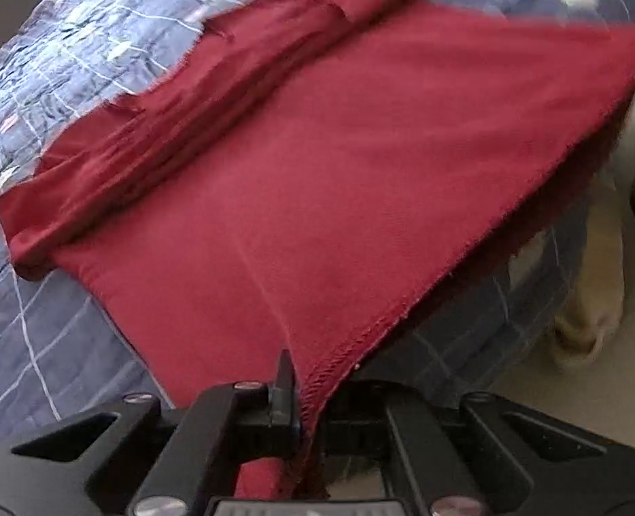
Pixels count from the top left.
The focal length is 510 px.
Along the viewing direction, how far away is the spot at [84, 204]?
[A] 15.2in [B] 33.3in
[A]
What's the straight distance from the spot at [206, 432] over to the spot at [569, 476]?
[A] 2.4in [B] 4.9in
[A]
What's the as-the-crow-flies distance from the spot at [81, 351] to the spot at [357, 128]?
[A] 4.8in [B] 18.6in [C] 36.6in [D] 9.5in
[D]
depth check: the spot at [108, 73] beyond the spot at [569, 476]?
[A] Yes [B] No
[A]
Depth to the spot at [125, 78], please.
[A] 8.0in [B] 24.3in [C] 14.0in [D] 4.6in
[B]
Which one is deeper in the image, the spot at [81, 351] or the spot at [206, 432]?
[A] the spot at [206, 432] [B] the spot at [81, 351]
[B]
